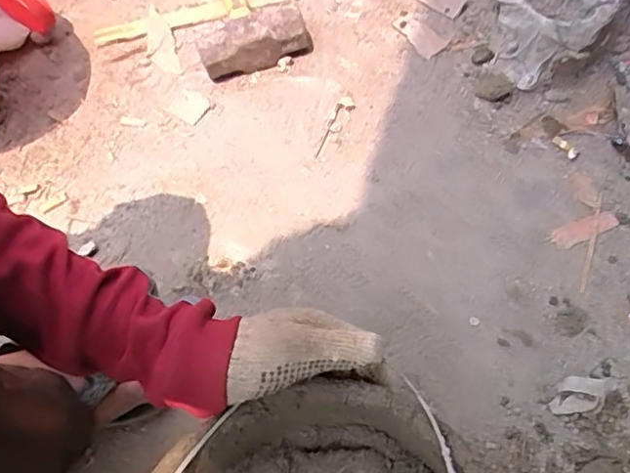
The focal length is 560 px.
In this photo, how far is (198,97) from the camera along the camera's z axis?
67.4cm

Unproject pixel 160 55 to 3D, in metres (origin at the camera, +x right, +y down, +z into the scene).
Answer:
(-0.181, -0.214, 0.707)

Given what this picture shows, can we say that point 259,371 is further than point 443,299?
No

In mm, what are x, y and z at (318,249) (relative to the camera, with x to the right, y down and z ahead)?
(5, 14, 571)

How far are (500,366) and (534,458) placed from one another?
0.083 meters

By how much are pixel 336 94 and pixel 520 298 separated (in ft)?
1.017

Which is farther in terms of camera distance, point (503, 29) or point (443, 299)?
point (503, 29)

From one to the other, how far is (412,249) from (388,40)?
0.278 metres

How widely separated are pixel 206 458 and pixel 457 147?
1.390 feet

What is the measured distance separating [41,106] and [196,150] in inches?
7.83

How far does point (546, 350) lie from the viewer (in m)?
0.498

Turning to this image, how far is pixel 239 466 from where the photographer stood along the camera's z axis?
36.9 cm

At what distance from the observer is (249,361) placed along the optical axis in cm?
32.1

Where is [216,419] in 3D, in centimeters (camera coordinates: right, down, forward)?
(-6.0, 11.3, 34.5)

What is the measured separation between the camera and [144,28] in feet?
2.372

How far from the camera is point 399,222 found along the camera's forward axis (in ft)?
1.889

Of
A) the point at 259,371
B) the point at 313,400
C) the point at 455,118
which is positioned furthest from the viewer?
the point at 455,118

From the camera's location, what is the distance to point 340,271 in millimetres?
559

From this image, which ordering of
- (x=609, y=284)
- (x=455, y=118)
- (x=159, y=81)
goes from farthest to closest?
(x=159, y=81), (x=455, y=118), (x=609, y=284)

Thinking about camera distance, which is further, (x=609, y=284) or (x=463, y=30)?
(x=463, y=30)

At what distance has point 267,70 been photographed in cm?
67.3

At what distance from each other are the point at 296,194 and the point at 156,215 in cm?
14.9

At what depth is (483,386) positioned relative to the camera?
490 millimetres
